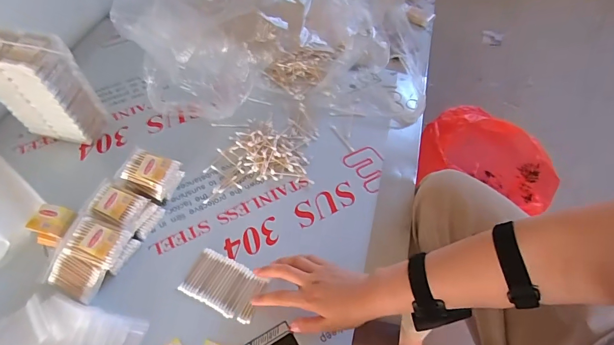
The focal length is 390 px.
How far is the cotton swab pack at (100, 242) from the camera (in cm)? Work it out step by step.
Edges: (69, 229), (121, 252)
True span ≈ 8.1 cm
Span in the image = √((121 − 69)² + (252 − 229)²) = 57 px
Distance from the camera = focal length × true span ÷ span in the image = 390 × 8.1 ÷ 57 = 55.4 cm
